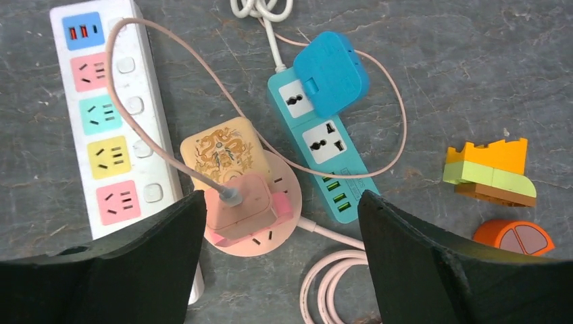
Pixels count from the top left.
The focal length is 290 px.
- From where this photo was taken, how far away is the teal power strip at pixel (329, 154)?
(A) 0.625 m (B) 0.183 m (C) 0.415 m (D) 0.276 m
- D
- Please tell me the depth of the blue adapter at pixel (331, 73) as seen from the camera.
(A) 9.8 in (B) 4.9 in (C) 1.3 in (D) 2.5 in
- A
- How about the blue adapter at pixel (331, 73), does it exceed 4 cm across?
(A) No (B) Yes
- B
